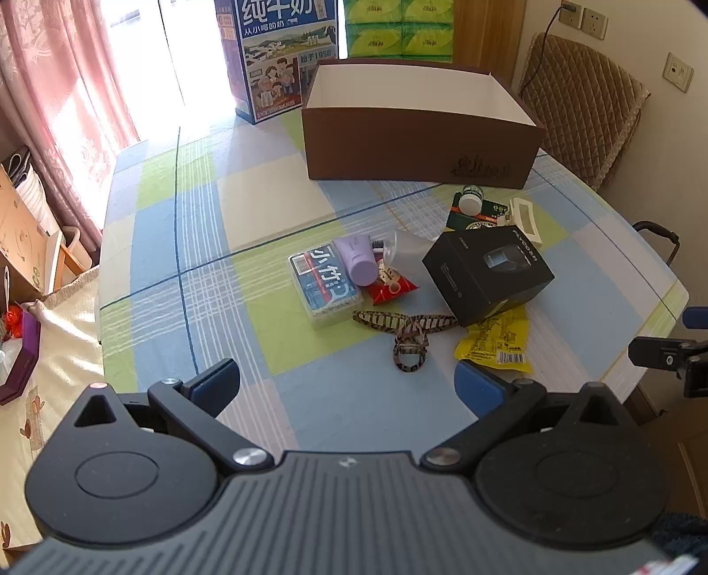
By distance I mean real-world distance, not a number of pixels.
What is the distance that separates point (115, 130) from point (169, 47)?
46.1 cm

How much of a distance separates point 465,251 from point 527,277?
7.6 cm

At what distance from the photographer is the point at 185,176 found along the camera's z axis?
1.652ft

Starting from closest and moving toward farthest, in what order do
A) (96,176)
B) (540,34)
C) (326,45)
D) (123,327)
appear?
(123,327)
(326,45)
(540,34)
(96,176)

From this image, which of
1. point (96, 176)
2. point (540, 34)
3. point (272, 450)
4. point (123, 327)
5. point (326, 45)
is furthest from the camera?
point (96, 176)

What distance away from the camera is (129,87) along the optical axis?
103.2 cm

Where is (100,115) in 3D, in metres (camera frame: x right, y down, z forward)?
(-1.131, -0.763, 1.043)

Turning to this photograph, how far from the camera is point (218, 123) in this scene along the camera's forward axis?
2.025ft

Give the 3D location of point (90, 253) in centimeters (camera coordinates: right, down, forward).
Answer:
(-136.2, -15.2, 135.4)

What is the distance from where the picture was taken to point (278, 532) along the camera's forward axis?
0.040 meters

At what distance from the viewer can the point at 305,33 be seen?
20.02 inches

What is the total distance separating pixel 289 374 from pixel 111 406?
9.52 inches

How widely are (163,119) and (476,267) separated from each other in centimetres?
157.5

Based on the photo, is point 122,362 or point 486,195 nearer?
point 122,362

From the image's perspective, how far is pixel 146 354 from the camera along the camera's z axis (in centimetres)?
31.5

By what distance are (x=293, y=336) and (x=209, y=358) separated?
9.2 centimetres

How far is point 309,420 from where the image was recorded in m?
0.276

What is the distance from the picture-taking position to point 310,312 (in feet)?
1.039

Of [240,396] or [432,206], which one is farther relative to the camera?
[432,206]

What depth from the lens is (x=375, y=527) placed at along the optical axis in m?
0.042

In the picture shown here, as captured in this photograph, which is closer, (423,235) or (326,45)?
(423,235)

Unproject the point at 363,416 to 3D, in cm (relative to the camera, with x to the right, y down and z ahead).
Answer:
(1.4, 12.1, 27.7)

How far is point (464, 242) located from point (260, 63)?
510 millimetres
